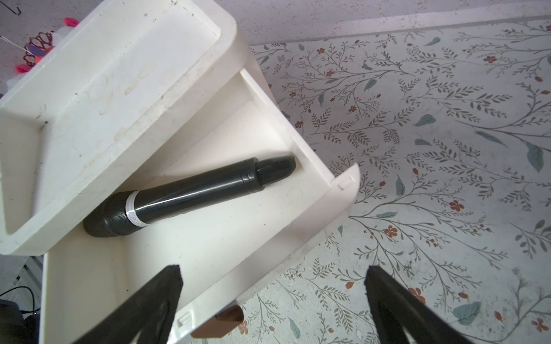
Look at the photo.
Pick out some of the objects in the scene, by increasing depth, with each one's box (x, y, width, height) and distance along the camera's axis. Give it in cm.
1. black marker pen: [84, 155, 212, 82]; 19.3 cm
2. white plastic drawer organizer: [0, 0, 359, 344]; 19.5 cm

